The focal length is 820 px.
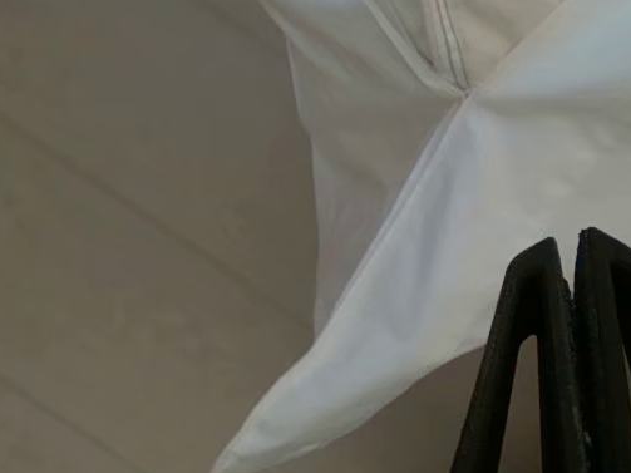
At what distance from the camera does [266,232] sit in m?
0.788

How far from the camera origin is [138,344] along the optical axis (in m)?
0.815

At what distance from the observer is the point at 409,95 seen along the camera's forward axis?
0.269 m

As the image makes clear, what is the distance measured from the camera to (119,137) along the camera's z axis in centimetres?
81.2

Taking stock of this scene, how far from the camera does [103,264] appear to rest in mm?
823

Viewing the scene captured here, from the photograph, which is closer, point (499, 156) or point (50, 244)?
point (499, 156)

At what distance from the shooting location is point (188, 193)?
800 millimetres

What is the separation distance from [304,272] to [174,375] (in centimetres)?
15.6

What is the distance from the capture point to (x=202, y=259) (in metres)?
0.807

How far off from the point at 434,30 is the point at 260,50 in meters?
0.580

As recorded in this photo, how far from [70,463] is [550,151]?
0.691 m

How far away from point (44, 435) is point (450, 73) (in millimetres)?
694

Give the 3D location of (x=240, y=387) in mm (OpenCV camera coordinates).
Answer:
(-68, 144, 805)

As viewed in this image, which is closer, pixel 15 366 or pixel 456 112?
pixel 456 112

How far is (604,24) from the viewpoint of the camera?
0.763 ft

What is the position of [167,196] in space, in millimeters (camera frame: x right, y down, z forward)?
(-130, -36, 804)
